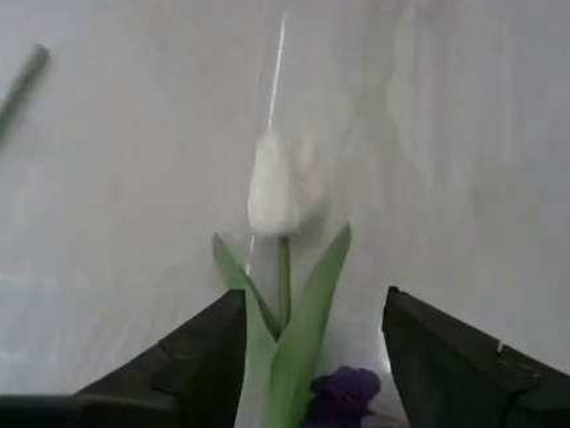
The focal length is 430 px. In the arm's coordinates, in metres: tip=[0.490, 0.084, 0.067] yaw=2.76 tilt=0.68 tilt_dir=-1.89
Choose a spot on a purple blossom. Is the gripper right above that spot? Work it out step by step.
Purple blossom: at (341, 393)
Going straight down, the gripper lands at: (313, 334)
Error right in the image ≈ 0.010 m
Error up in the image ≈ -0.023 m
Image right, in the arm's axes = (cos(yaw), sin(yaw)) = (cos(2.76), sin(2.76)) = (-0.928, 0.372)
Image up, in the arm's axes = (-sin(yaw), cos(yaw)) = (-0.372, -0.928)
Move = error right * image right + error up * image up = 0.010 * (-0.928, 0.372) + (-0.023) * (-0.372, -0.928) = (-0.001, 0.025) m
Target = tip + move = (0.490, 0.084) + (-0.001, 0.025) = (0.489, 0.109) m
Length of the move = sqrt((-0.001)^2 + 0.025^2) = 0.025 m
Lined up (within 0.02 m)? 0.025 >= 0.02, so no
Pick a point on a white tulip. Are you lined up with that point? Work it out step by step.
White tulip: at (278, 184)
Going straight down, the gripper lands at: (313, 334)
Error right in the image ≈ -0.014 m
Error up in the image ≈ 0.064 m
Image right, in the arm's axes = (cos(yaw), sin(yaw)) = (cos(2.76), sin(2.76)) = (-0.928, 0.372)
Image up, in the arm's axes = (-sin(yaw), cos(yaw)) = (-0.372, -0.928)
Move = error right * image right + error up * image up = -0.014 * (-0.928, 0.372) + 0.064 * (-0.372, -0.928) = (-0.011, -0.065) m
Target = tip + move = (0.490, 0.084) + (-0.011, -0.065) = (0.479, 0.019) m
Length of the move = sqrt((-0.011)^2 + (-0.065)^2) = 0.066 m
Lined up (within 0.02 m)? 0.066 >= 0.02, so no
